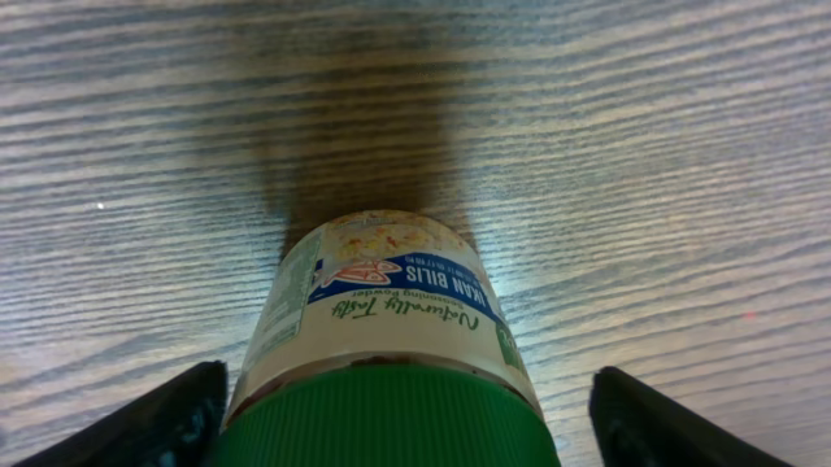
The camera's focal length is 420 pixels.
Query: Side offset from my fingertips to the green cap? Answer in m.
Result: left: 0.005 metres
